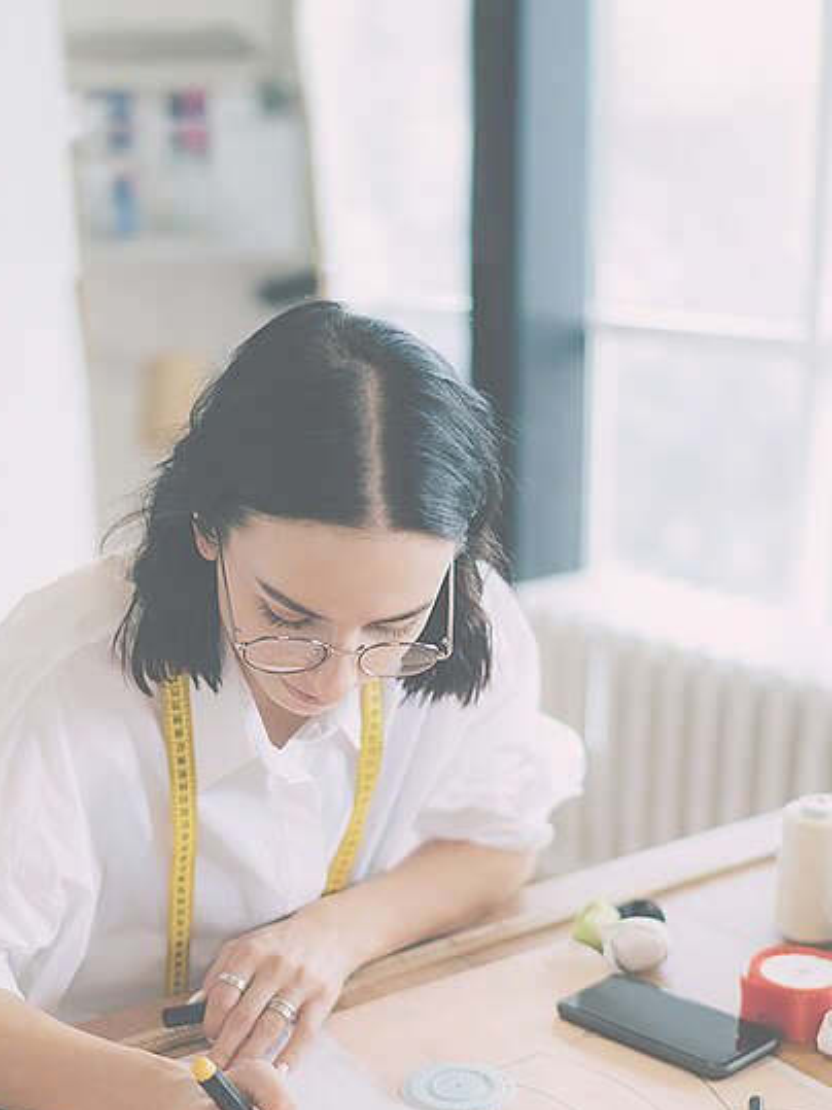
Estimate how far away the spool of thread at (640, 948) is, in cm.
138.3
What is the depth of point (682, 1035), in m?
1.273
